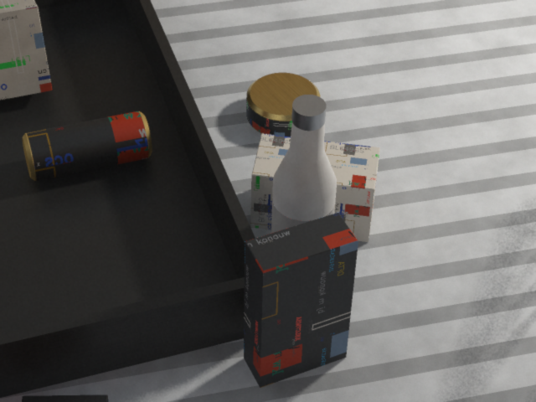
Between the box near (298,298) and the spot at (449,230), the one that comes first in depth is the box near (298,298).
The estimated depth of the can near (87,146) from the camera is 130 cm.
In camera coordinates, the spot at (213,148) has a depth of 126 cm.
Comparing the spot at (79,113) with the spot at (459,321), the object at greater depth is the spot at (79,113).
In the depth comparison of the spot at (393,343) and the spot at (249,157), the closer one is the spot at (393,343).
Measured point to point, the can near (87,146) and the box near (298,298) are 35 cm apart.
